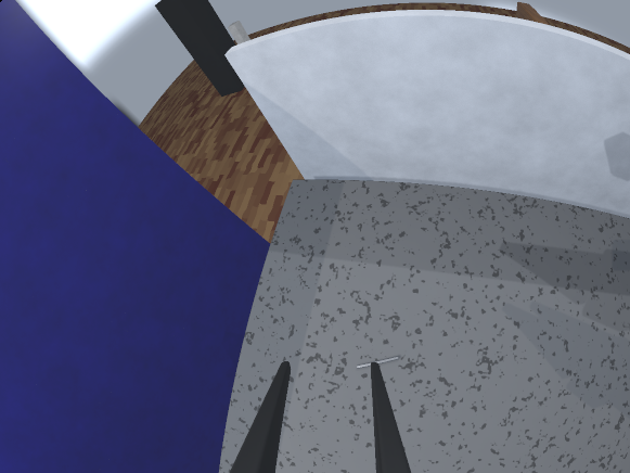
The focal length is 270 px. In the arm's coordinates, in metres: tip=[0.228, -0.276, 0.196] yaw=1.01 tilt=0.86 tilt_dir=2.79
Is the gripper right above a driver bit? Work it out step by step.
Driver bit: at (380, 361)
Going straight down, the gripper lands at: (382, 361)
Offset right in the picture ≈ -0.002 m
Offset up in the picture ≈ -0.001 m
Picture right, in the arm's axes = (cos(yaw), sin(yaw)) = (cos(1.01), sin(1.01)) = (0.532, 0.847)
Picture up, in the arm's axes = (-sin(yaw), cos(yaw)) = (-0.847, 0.532)
Move = offset right * picture right + offset up * picture up = -0.002 * (0.532, 0.847) + (-0.001) * (-0.847, 0.532) = (0.000, -0.002) m
Goal = tip + move = (0.228, -0.276) + (0.000, -0.002) = (0.228, -0.278) m
Distance to move = sqrt(0.000^2 + (-0.002)^2) = 0.002 m
Lined up (within 0.02 m)? 0.002 < 0.02, so yes
